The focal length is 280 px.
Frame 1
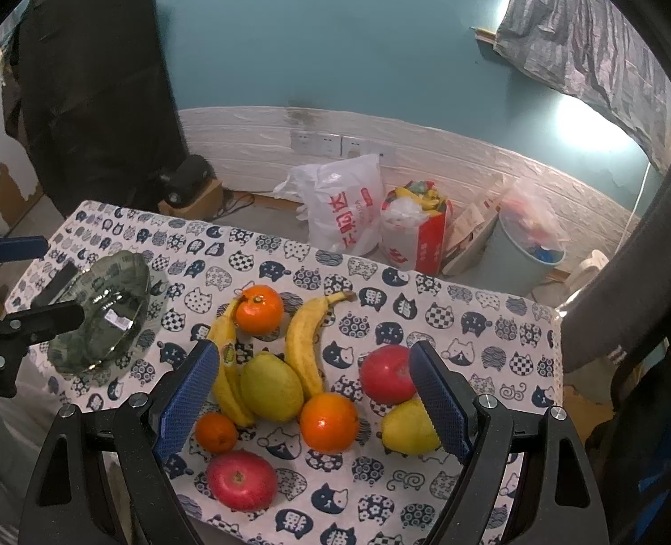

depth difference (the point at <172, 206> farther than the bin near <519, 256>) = 303 mm.
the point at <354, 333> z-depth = 362 mm.
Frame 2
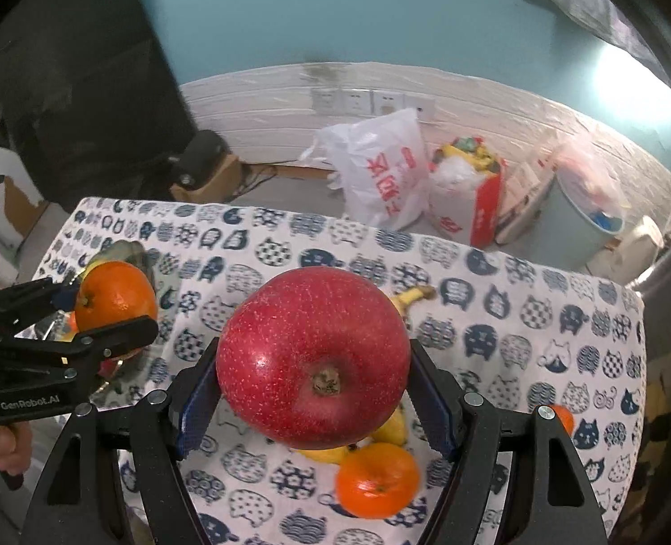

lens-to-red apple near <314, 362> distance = 80 mm.
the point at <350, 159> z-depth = 631 mm.
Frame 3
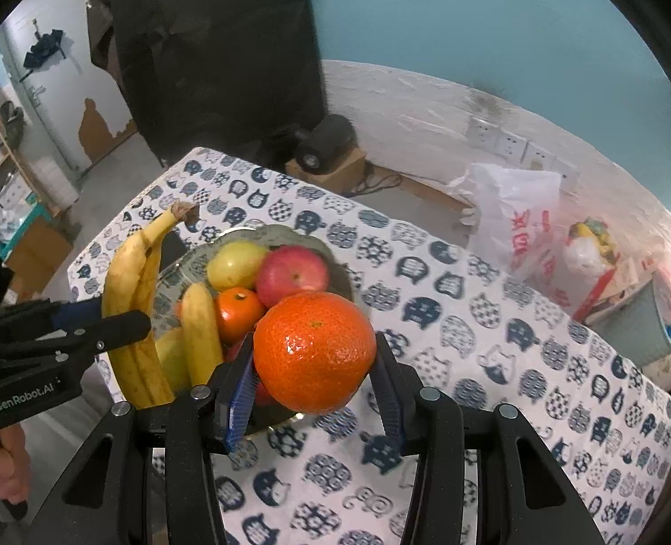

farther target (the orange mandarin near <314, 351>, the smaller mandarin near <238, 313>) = The smaller mandarin.
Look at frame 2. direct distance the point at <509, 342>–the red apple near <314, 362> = 252 mm.
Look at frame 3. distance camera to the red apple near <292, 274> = 260 mm.
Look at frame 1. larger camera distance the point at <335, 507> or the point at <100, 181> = The point at <100, 181>.
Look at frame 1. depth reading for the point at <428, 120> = 661 mm.
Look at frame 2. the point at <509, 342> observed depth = 240 mm.
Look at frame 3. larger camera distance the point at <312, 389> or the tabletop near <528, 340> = The tabletop near <528, 340>.
